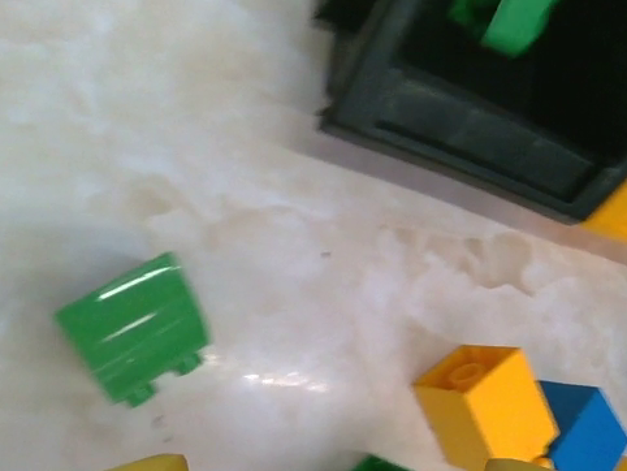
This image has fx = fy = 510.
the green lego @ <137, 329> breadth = 3.1 centimetres
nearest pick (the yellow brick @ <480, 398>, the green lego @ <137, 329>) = The green lego
